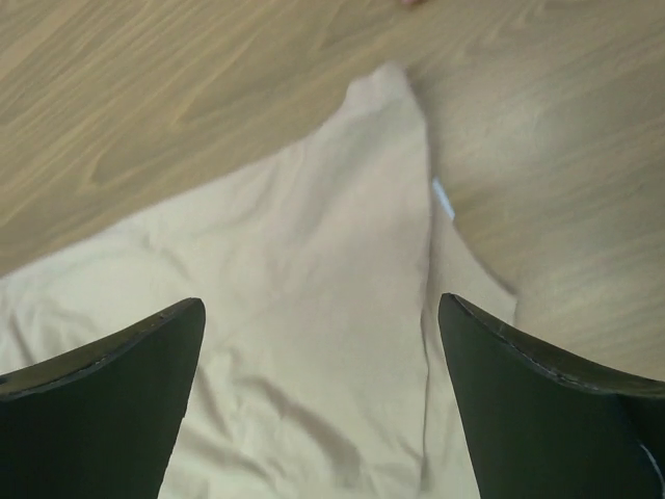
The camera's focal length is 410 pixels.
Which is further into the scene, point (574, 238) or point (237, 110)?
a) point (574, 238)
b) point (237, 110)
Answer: b
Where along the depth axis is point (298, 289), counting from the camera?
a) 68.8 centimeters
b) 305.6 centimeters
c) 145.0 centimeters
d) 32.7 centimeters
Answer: d
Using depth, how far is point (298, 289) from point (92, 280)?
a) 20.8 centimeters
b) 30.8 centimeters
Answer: a
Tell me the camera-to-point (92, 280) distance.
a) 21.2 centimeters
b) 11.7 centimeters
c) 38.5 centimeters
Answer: c
